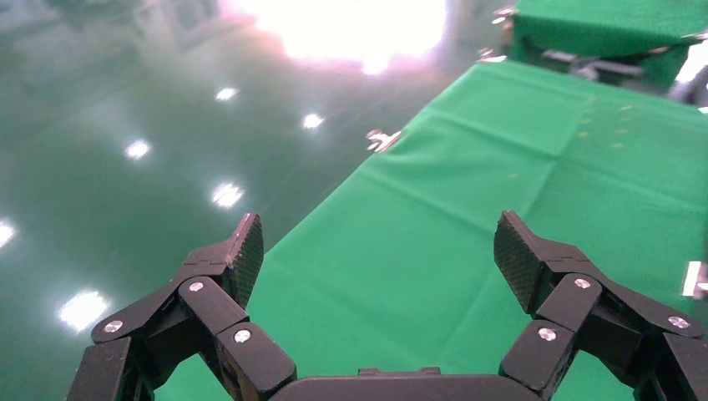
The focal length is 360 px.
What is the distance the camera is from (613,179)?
0.72 meters

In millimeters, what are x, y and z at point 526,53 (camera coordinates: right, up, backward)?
(661, 582, -1390)

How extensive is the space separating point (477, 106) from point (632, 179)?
36.0cm

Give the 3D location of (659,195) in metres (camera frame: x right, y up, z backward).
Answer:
(0.586, 0.017, -0.691)

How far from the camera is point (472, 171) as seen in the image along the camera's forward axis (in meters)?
0.74

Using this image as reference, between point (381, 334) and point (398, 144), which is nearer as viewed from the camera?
point (381, 334)

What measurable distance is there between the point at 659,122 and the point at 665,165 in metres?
0.17

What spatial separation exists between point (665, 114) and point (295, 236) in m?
0.92

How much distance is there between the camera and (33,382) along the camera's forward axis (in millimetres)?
494

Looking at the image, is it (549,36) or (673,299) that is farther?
(549,36)

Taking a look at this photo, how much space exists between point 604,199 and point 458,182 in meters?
0.28

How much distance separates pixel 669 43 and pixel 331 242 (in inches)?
52.65

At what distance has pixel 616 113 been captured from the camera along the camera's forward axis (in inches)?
34.23

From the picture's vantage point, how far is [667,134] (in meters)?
0.81

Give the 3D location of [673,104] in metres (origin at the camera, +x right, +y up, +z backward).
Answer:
(0.788, 0.250, -0.891)

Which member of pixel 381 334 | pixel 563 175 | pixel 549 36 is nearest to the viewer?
pixel 381 334

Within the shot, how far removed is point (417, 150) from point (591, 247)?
36.7cm

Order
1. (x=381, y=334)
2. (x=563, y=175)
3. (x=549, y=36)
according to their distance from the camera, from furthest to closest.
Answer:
(x=549, y=36)
(x=563, y=175)
(x=381, y=334)

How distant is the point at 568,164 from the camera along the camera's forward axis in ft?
2.47

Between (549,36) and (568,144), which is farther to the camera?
(549,36)

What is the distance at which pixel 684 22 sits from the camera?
3.976 ft

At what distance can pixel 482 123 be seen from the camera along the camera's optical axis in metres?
0.84

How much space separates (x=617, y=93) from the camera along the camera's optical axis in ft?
3.03
